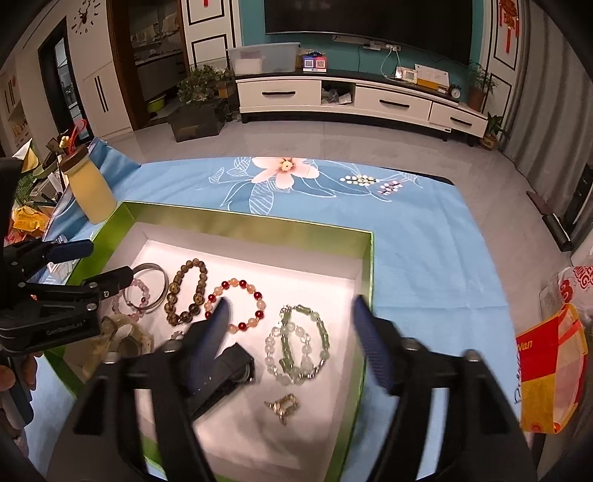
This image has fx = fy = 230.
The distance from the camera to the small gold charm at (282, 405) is 139 mm.
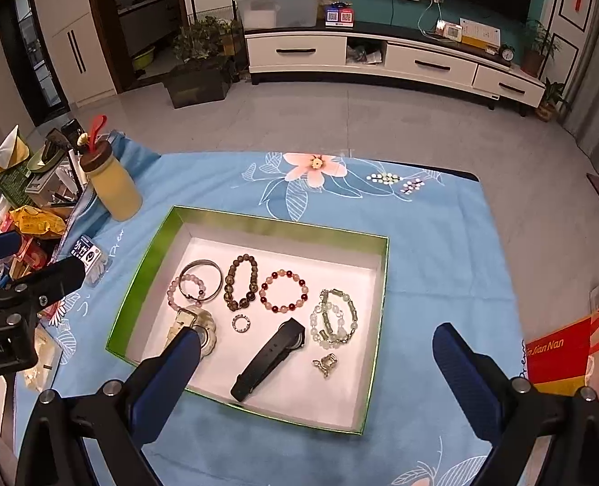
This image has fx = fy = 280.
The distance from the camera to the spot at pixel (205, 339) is 300 mm.
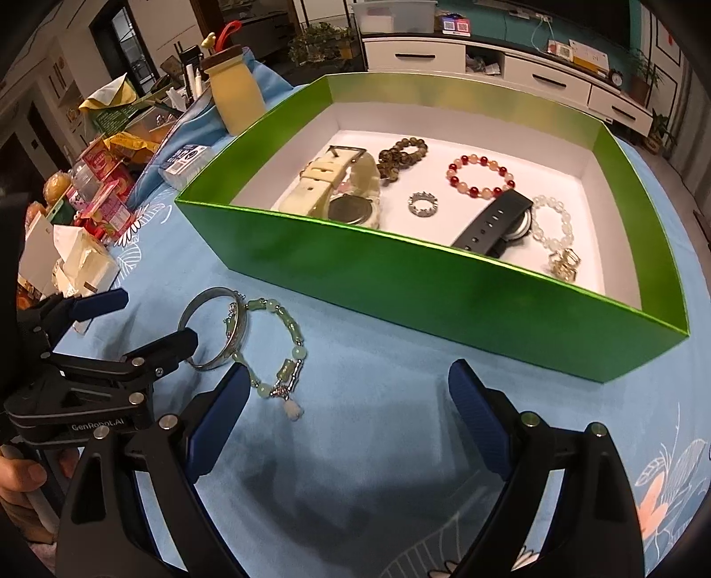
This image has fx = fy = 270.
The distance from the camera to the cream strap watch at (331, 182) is 134 mm.
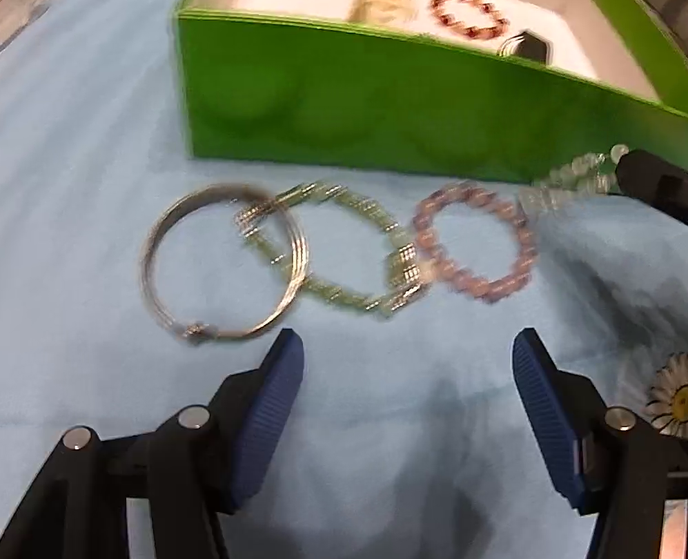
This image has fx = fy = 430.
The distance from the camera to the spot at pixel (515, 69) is 123 mm.
